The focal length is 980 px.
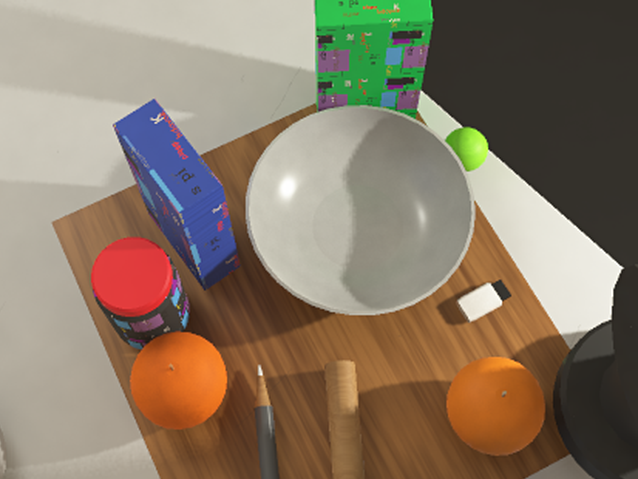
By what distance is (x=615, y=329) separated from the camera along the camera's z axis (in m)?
0.669

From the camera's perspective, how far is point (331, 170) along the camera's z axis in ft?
2.896

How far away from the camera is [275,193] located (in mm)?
859

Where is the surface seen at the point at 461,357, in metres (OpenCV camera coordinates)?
(0.118, 0.098, 0.827)

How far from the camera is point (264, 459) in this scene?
78.2 cm

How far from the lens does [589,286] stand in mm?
850

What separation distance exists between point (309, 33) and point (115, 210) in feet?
0.847

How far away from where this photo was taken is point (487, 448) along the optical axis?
75.6 centimetres

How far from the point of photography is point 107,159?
89.7 centimetres

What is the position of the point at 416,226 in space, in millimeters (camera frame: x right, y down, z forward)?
(86, -12, 865)

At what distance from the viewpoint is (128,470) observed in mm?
793
